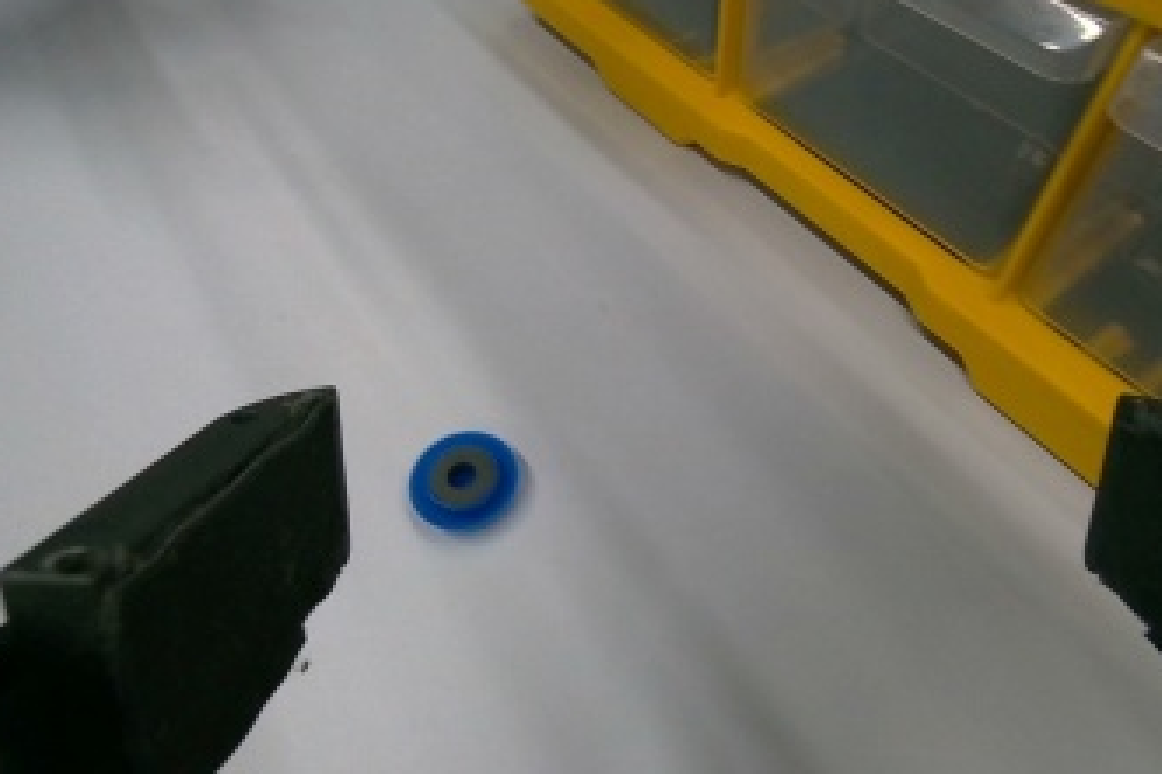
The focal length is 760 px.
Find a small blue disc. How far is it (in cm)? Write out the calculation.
Position in the image: (467, 467)
Edge pixels: (426, 520), (502, 444)
Apparent span = √((502 − 426)² + (520 − 444)²) = 107 px
Physical span ≈ 2.9 cm
Depth = focal length × physical span ÷ apparent span = 760 × 2.9 ÷ 107 = 20.6 cm
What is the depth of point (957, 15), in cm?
17.2
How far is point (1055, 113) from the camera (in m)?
0.18
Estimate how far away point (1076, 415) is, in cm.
19.9
